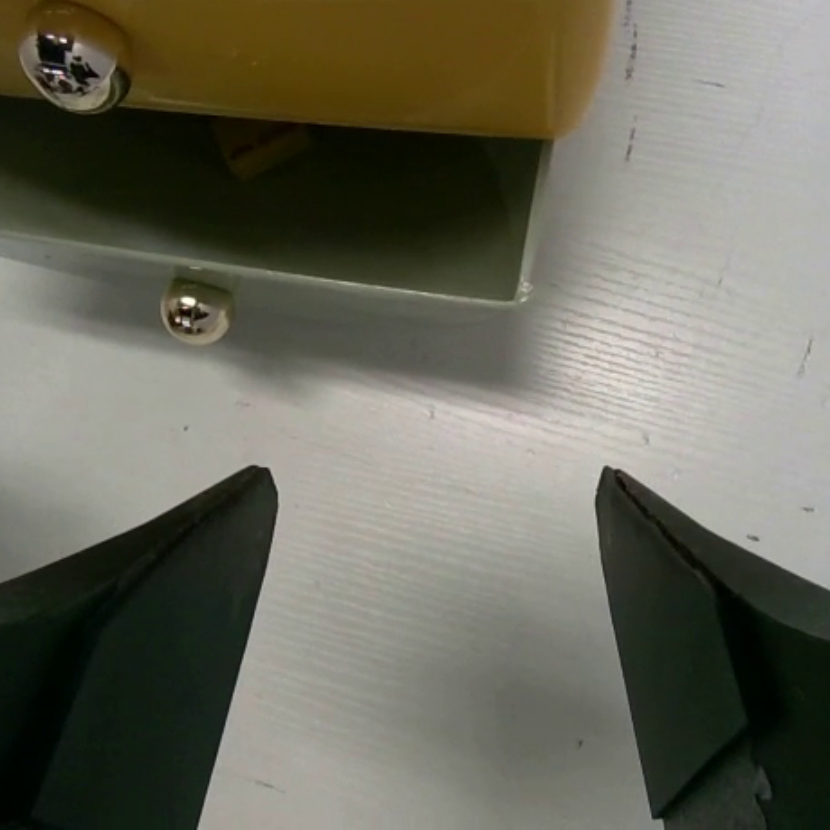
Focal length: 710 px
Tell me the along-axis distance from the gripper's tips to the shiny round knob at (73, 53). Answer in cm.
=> 7.2 centimeters from the fingertips.
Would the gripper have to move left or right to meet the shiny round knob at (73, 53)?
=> Left, judging by the image.
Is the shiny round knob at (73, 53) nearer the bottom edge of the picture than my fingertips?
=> No.
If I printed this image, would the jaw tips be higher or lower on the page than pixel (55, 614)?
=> The jaw tips are higher in the image.
